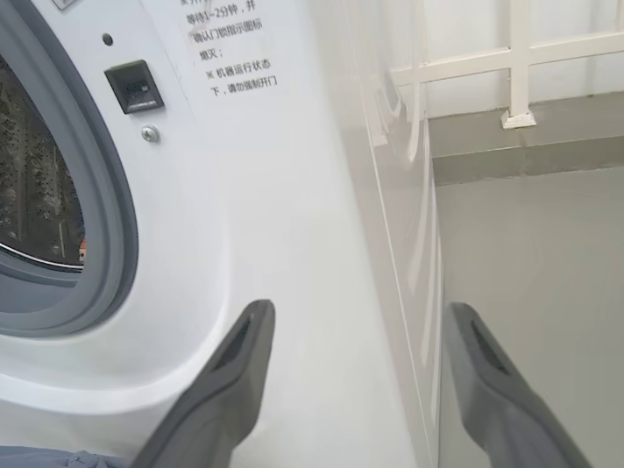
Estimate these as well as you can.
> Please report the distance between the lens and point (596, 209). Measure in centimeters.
73 cm, roughly.
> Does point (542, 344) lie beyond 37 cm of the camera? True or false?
true
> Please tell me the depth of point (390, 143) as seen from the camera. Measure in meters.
Approximately 0.26 m.
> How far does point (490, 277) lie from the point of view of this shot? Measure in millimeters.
About 674 mm.
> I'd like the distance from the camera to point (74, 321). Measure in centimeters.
Roughly 33 cm.
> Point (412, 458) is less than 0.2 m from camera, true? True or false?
false
